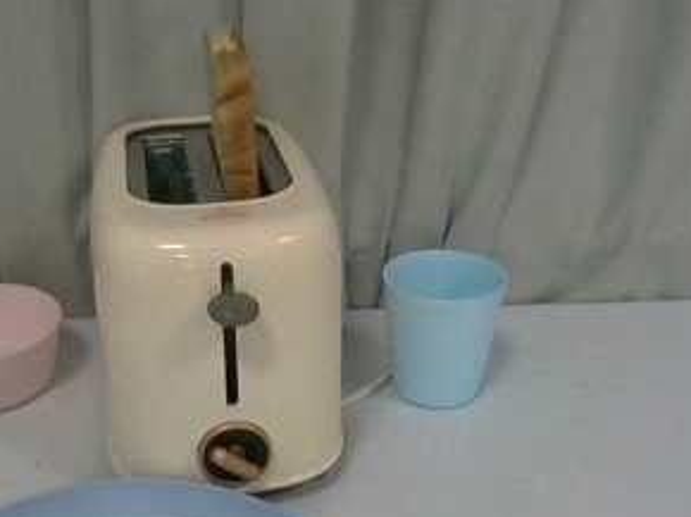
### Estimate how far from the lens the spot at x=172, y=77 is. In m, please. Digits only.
0.632

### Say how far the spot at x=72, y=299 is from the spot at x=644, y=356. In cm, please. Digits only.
41.5

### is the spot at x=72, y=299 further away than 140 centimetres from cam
nope

